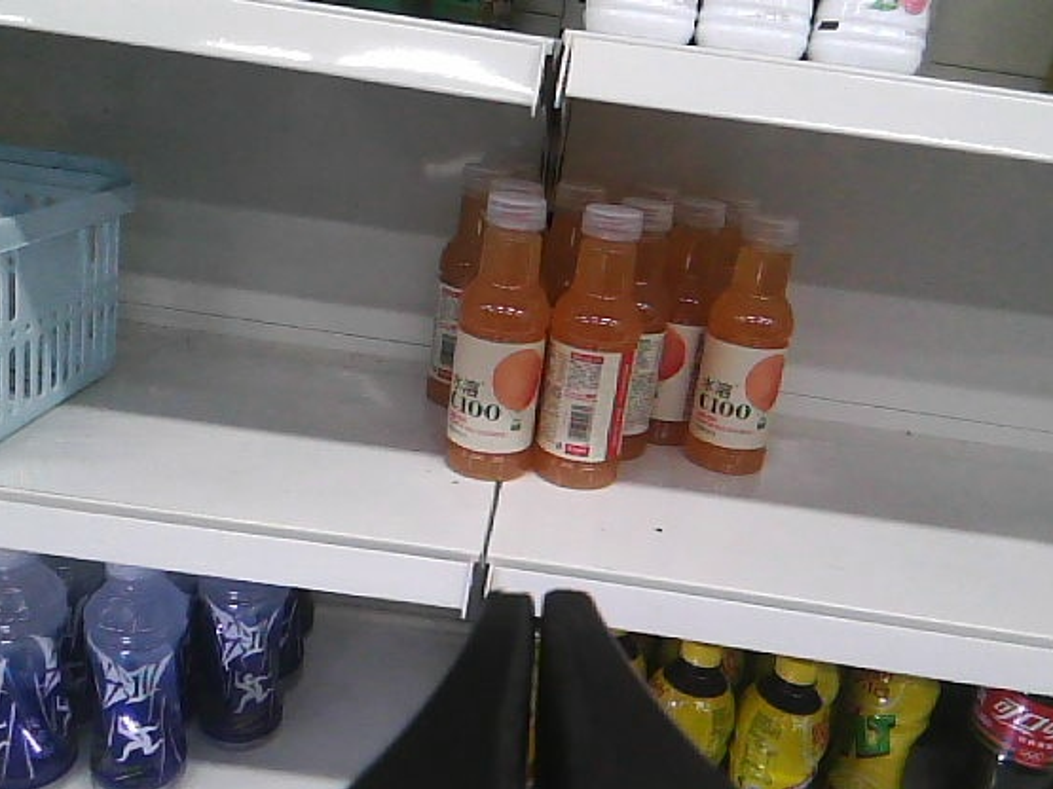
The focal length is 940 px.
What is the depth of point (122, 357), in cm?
78.8
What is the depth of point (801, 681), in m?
0.678
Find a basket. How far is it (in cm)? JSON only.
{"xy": [23, 219], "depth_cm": 56.4}
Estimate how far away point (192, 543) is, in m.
0.567
